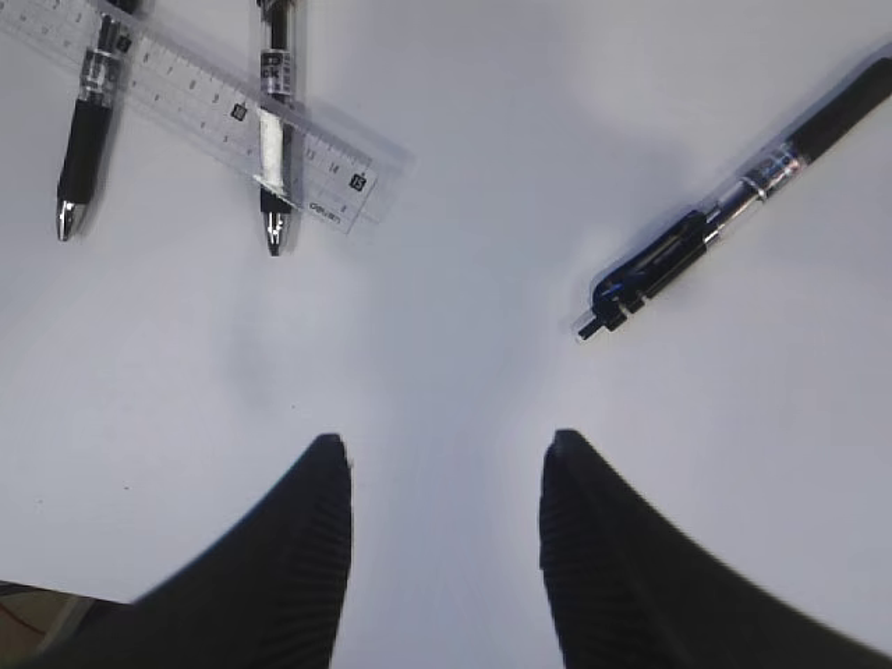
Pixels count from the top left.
* **tool-frame move to the pen near (739, 195):** right by 10.2 centimetres; up by 1.2 centimetres; forward by 12.3 centimetres
* **tool-frame move to the ruler near (211, 105):** left by 8.0 centimetres; up by 3.8 centimetres; forward by 15.7 centimetres
